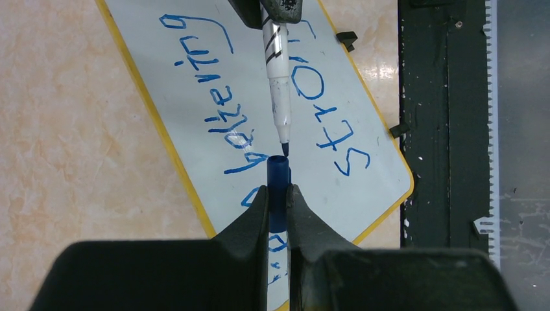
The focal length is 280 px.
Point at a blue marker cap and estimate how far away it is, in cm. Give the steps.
Position in the image: (277, 161)
Edge pixels: (278, 155), (280, 232)
Apparent size = √((280 - 278)² + (232 - 155)²) = 77 px
Physical size ≈ 4.1 cm
Distance = focal length · physical size / apparent size = 280 · 4.1 / 77 = 14.9 cm
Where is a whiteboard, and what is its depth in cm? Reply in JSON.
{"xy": [191, 51], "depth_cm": 25.3}
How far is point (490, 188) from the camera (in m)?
0.388
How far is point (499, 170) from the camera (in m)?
0.387
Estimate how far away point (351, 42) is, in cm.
38.7
